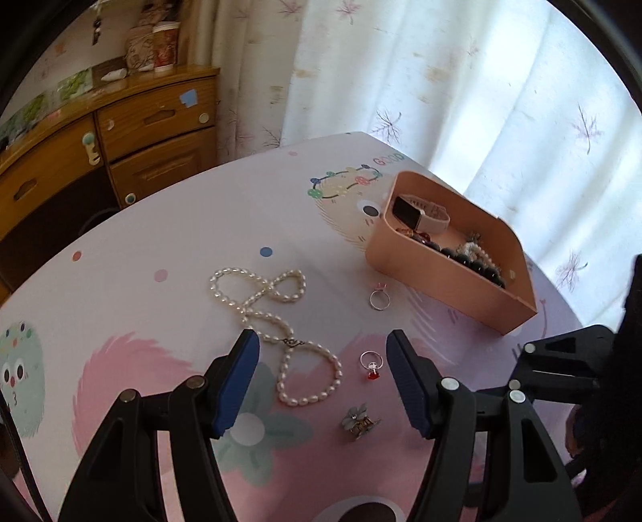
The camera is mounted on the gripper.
Tell which is farther away: the point at (262, 466) or the point at (185, 210).
point at (185, 210)
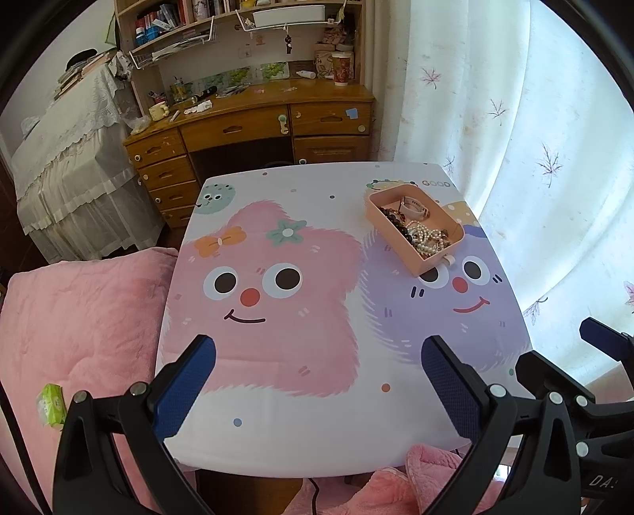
Tell which is farther away: the point at (142, 348) or the point at (522, 215).
point at (142, 348)
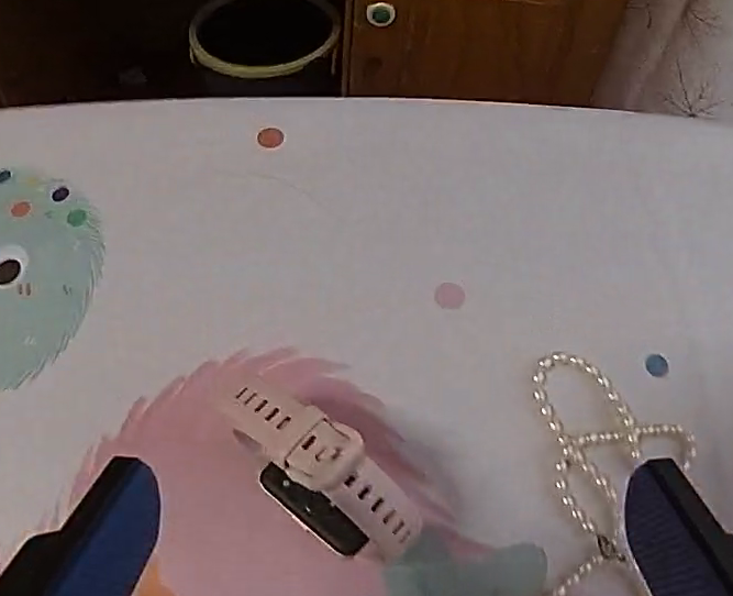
Tell which is farther away: the point at (234, 421) or the point at (470, 473).
point at (470, 473)
